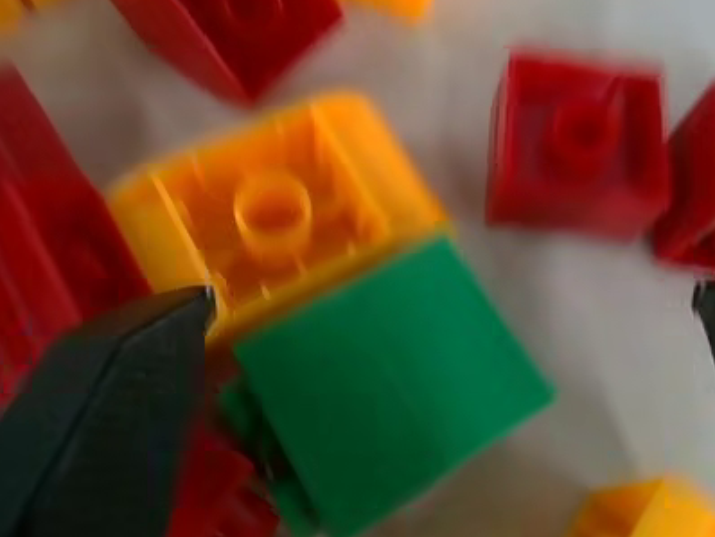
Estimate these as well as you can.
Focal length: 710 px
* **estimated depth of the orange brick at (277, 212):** 4.8 inches
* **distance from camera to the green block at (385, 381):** 4.2 inches
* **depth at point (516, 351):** 4.3 inches
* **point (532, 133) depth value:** 5.2 inches
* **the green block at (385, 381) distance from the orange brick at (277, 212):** 1.4 inches
